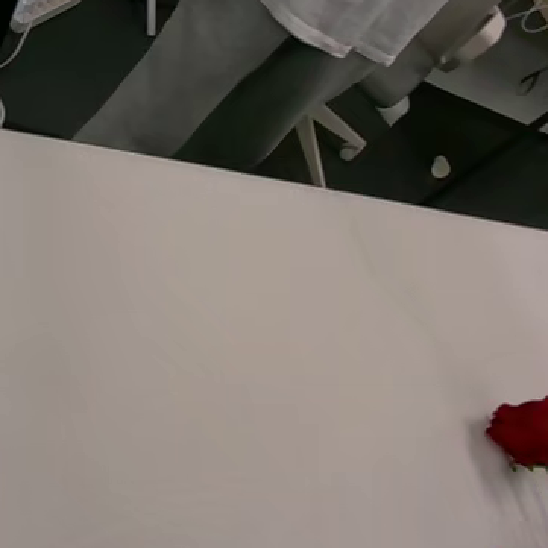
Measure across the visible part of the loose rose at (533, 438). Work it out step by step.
Real size ~ 6.3 cm
Edges: (533, 401), (533, 466)
Apparent size = 466 - 401 = 65 px
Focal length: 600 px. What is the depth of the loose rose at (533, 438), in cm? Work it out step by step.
Distance = focal length * real size / apparent size = 600 * 6.3 / 65 = 58.2 cm
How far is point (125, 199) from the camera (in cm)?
49.8
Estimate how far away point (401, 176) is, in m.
2.317
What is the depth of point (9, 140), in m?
0.462
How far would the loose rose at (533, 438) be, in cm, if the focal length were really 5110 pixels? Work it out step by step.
Distance = focal length * real size / apparent size = 5110 * 6.3 / 65 = 495.3 cm
